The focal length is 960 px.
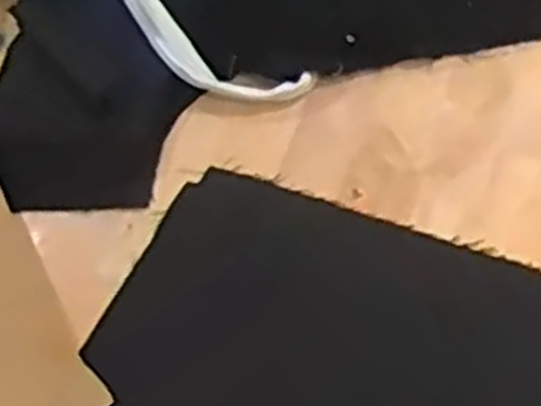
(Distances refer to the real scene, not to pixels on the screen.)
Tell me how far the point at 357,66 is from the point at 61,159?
224 millimetres

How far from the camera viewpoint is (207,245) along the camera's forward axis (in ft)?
2.14

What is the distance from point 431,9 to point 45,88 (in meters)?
0.30

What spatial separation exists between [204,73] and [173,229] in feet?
0.42

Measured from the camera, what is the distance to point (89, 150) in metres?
0.71

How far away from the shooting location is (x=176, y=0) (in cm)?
73.3

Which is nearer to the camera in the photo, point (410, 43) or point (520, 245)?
point (520, 245)

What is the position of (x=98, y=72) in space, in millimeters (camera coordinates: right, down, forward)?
(-126, -97, 732)

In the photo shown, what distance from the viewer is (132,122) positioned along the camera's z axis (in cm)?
71.6

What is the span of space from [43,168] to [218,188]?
5.07 inches

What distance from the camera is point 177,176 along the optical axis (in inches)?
27.46

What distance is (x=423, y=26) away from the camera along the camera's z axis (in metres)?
0.71

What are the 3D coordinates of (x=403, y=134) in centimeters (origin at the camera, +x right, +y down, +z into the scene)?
(9.6, -4.9, 68.9)

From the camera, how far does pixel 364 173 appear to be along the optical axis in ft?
2.21

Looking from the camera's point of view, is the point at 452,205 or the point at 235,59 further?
the point at 235,59

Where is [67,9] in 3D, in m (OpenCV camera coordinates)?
(-0.158, -0.153, 0.775)

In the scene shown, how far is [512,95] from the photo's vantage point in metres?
0.69

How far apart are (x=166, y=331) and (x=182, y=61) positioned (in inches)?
8.39

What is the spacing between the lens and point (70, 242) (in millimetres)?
682

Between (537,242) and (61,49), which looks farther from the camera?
(61,49)

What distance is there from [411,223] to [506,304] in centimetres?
8.8
